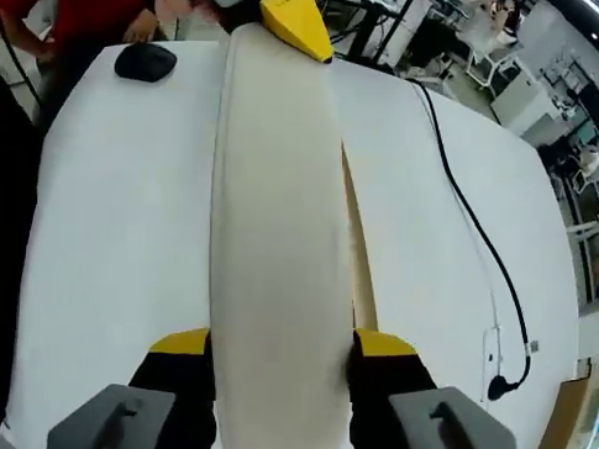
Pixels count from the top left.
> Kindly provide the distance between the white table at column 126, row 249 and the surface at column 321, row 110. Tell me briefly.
Around 190 mm, point to point.
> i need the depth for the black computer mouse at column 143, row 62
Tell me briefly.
245 mm, roughly.
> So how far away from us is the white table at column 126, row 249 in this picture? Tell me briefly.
188 mm.
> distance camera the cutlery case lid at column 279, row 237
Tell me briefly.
Maybe 103 mm.
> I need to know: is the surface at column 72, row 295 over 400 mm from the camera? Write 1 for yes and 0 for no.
0
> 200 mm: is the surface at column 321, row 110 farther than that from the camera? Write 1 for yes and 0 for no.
0
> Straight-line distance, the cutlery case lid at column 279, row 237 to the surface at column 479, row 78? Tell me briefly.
Straight line: 2457 mm.
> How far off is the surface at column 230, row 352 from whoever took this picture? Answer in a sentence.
I'd say 85 mm.
